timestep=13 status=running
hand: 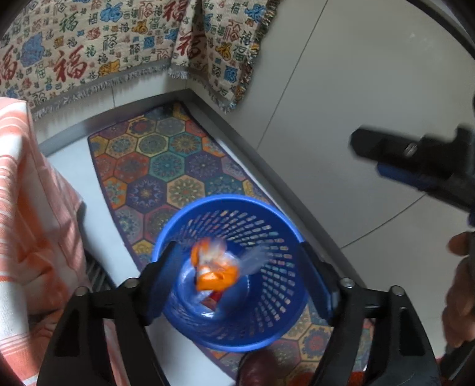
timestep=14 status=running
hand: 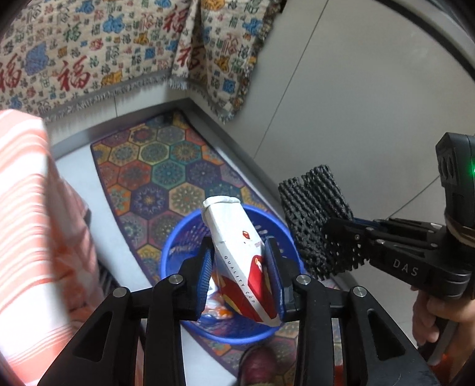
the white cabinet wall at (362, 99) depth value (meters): 0.307
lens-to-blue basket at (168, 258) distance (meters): 0.284
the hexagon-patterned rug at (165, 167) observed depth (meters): 0.678
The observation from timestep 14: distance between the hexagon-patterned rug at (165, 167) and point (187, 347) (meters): 0.616
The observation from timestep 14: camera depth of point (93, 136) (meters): 0.611
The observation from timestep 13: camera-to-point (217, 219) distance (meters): 0.377
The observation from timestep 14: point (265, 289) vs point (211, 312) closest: point (265, 289)
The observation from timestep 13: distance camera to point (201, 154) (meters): 0.702
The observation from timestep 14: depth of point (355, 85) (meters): 0.303
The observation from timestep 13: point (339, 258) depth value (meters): 0.529
